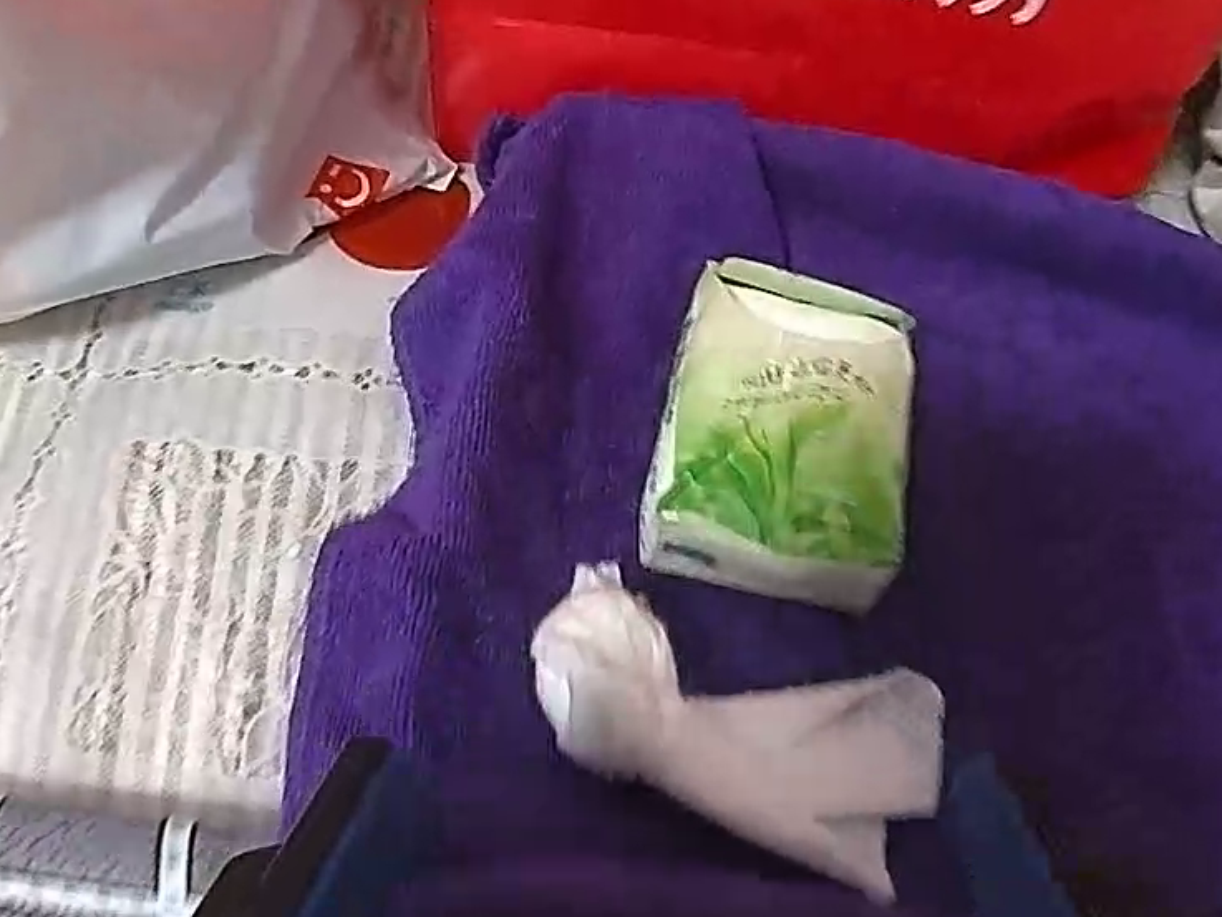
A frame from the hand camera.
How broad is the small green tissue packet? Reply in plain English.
For the small green tissue packet, the width is 5.4 cm.

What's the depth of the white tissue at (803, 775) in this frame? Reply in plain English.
Judging by eye, the white tissue at (803, 775) is 19.5 cm from the camera.

